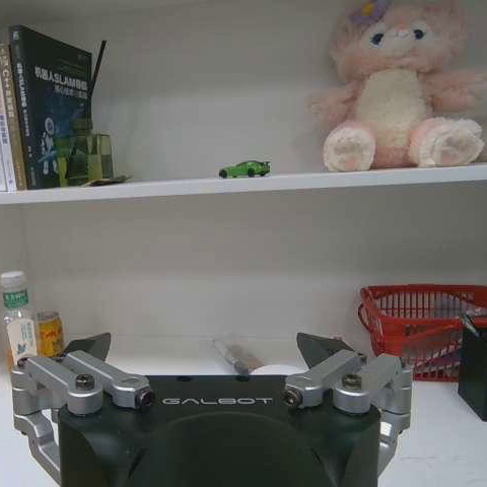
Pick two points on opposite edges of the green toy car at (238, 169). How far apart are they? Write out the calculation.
Physical size ≈ 7.9 cm
Endpoints: (219, 171), (270, 167)
Size in pixels = √((270 − 219)² + (171 − 167)²) = 51 px
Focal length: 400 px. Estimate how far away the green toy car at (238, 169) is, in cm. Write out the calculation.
Distance from the camera = focal length × physical size / size in pixels = 400 × 7.9 / 51 = 62.0 cm
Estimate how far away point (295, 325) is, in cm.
83.0
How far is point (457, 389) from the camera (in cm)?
61.9
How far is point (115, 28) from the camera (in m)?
0.773
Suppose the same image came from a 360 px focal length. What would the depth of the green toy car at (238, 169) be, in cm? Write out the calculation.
Distance from the camera = focal length × physical size / size in pixels = 360 × 7.9 / 51 = 55.8 cm
